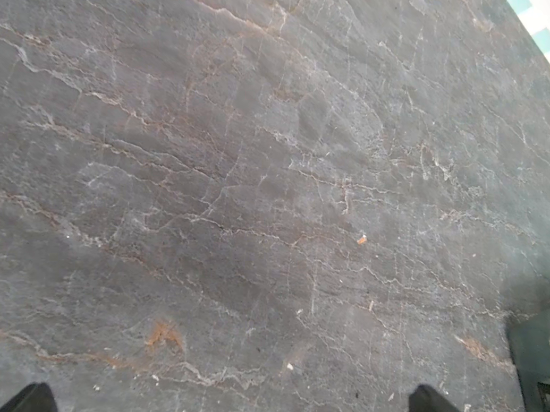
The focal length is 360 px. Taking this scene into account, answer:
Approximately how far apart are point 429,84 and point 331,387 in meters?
0.24

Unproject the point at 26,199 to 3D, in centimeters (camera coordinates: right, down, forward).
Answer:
(-10.6, -0.3, 13.9)

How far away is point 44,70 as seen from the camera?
15.1 centimetres

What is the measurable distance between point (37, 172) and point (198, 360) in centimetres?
11.1

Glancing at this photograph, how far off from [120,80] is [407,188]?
0.21 meters

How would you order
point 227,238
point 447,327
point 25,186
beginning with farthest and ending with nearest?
point 447,327, point 227,238, point 25,186

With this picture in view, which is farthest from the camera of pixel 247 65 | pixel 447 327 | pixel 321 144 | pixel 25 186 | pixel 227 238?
pixel 447 327

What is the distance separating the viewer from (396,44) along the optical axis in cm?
29.9

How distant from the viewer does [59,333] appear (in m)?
0.14

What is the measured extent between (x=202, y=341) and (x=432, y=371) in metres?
0.17

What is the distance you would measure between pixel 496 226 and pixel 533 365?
10.3cm

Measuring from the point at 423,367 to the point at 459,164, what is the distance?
6.14 inches

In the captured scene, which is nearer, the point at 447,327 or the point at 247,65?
the point at 247,65

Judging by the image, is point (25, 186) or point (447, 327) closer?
point (25, 186)

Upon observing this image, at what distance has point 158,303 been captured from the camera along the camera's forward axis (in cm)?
16.4

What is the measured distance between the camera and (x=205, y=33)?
20.2 cm

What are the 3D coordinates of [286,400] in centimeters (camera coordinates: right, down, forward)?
(0.5, 9.8, 19.5)

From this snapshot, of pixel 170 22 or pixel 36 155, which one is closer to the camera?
pixel 36 155

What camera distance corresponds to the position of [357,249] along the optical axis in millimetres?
241

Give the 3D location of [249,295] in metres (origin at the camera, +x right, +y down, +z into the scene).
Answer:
(-0.015, 0.045, 0.192)

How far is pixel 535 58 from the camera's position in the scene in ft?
1.41

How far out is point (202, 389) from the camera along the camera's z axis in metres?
0.17

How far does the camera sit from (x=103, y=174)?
0.521 feet
